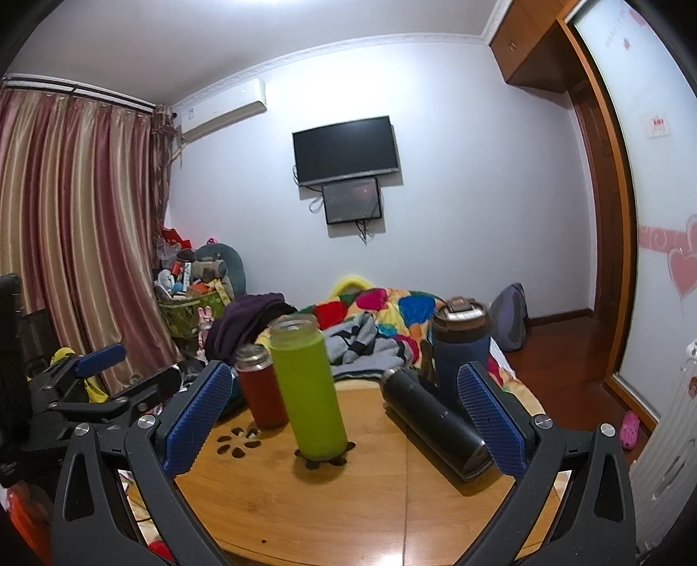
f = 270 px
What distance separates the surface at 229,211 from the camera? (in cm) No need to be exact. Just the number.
206
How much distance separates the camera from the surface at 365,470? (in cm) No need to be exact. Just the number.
26
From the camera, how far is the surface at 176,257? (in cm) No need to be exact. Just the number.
200
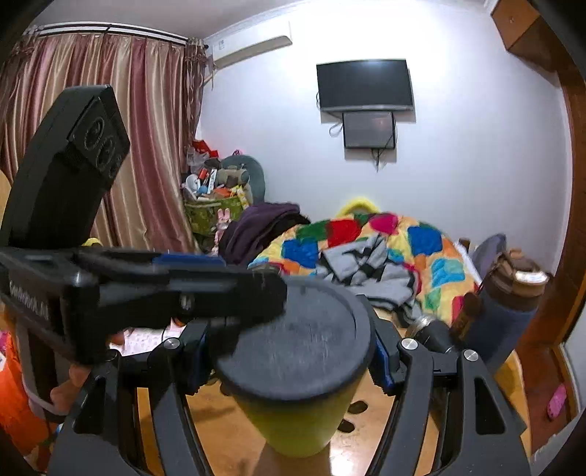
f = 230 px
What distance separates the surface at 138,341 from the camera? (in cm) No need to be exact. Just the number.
55
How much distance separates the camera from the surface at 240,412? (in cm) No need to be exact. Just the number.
20
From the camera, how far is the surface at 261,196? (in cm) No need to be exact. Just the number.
194
